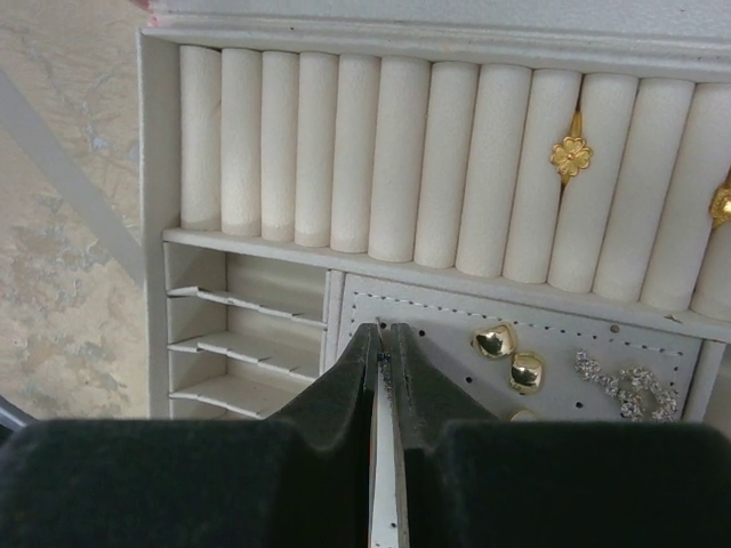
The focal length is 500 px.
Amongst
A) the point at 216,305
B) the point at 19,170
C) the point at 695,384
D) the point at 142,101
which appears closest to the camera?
the point at 695,384

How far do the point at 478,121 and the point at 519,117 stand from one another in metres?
0.011

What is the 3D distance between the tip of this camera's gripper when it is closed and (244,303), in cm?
4.9

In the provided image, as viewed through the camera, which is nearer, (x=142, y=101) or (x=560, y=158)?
(x=560, y=158)

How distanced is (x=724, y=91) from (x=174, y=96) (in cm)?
15.4

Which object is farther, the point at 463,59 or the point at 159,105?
the point at 159,105

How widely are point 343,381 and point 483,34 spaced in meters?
0.090

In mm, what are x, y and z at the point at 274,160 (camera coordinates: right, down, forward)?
(-29, -36, 161)

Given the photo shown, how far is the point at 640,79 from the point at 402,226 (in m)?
0.074

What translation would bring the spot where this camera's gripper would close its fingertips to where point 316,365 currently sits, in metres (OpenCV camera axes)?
(-0.023, 0.016, 0.032)

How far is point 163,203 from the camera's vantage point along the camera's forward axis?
166 millimetres

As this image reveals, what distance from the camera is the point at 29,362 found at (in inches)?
12.80

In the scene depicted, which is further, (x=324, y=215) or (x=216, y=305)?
(x=216, y=305)

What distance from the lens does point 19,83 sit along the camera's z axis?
27.5 centimetres

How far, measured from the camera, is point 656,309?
130 millimetres

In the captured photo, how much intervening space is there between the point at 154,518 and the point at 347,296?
0.125m

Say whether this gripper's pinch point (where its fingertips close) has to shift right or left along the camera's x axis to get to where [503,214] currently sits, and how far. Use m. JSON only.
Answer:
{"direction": "right", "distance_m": 0.034}

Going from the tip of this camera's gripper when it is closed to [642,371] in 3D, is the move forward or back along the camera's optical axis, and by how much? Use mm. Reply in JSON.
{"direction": "back", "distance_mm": 19}

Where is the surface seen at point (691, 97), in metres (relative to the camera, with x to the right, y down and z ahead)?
(0.082, -0.044, 0.120)

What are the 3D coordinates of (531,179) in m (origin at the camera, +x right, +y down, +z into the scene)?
(0.046, -0.026, 0.137)

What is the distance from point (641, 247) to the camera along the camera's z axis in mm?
131

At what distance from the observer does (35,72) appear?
0.269 meters

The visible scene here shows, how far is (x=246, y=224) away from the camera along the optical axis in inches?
6.62

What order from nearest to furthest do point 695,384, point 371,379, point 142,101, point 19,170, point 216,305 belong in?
point 371,379
point 695,384
point 142,101
point 216,305
point 19,170

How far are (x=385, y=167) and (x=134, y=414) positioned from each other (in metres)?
0.245

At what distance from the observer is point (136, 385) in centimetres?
29.9

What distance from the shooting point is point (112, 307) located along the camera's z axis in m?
0.291
